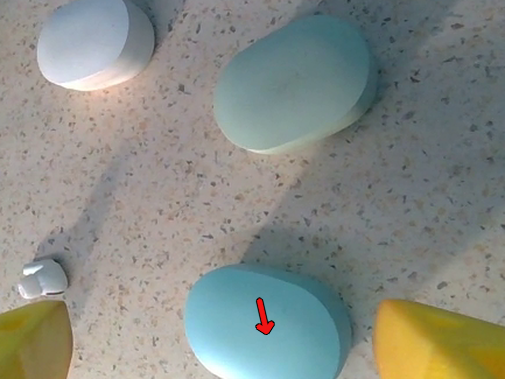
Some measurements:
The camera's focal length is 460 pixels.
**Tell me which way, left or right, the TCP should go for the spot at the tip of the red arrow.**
right

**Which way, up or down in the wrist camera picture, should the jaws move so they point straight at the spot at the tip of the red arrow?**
down

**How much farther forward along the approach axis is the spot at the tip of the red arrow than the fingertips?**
~4.3 centimetres

